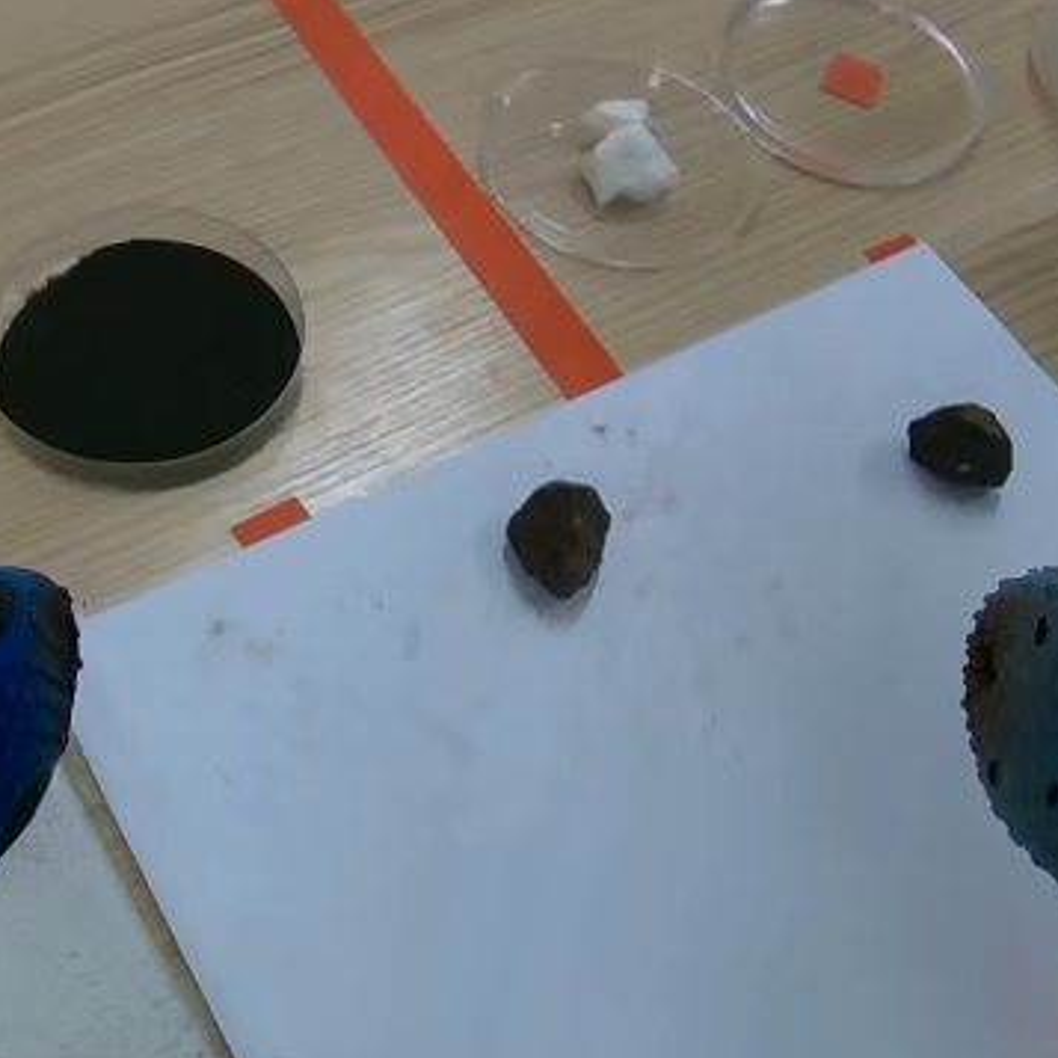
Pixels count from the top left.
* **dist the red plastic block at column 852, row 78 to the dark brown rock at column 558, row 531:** 23.1 cm
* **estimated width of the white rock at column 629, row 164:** 2.4 cm
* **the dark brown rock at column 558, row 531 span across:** 2.7 cm
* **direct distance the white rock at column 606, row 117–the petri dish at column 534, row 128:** 2.3 cm
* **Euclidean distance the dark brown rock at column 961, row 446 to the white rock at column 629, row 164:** 12.9 cm
